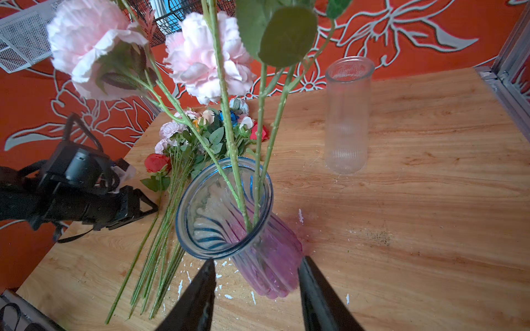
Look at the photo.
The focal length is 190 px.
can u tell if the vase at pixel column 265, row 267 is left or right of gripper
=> It's right for the vase at pixel column 265, row 267.
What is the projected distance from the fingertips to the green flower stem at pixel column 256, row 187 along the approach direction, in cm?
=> Around 8.6 cm to go.
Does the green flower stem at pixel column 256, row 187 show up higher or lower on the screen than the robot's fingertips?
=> In the picture, the green flower stem at pixel column 256, row 187 appears higher than the robot's fingertips.
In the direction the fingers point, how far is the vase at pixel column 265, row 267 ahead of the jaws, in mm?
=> 88 mm in the pointing direction.
